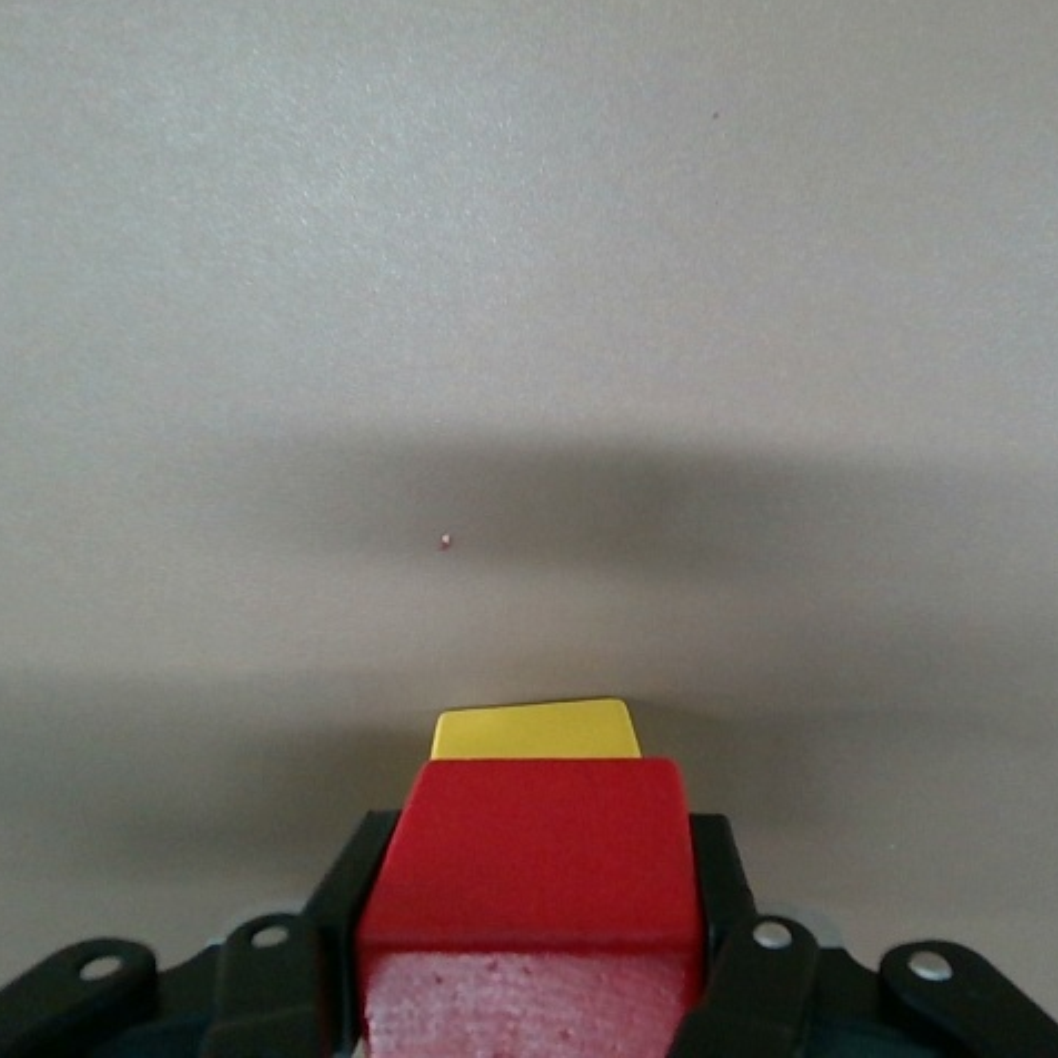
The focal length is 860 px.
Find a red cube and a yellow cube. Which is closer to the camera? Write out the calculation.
Red cube: at (530, 883), depth ~ 13.4 cm
Yellow cube: at (530, 732), depth ~ 21.5 cm
Depths: 13.4 < 21.5
Closer to the camera: red cube
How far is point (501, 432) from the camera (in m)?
0.21
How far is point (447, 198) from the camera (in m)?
0.20
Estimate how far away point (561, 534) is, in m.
0.22
